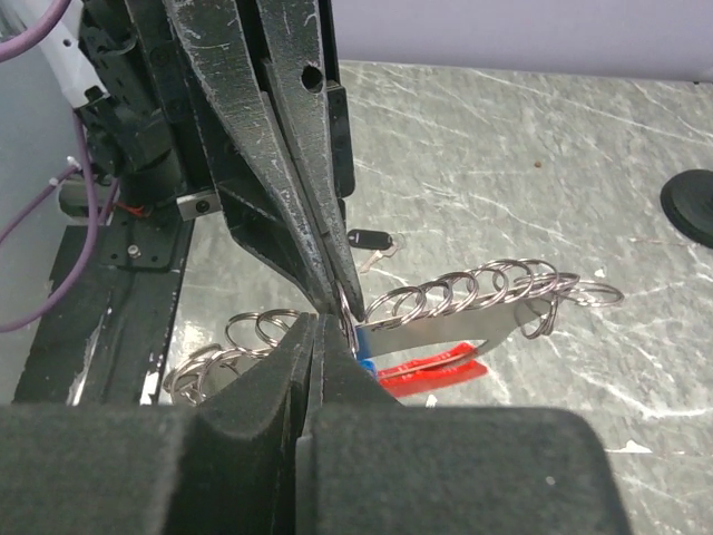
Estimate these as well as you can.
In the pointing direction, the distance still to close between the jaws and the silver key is 25.9cm.
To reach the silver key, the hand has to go right.
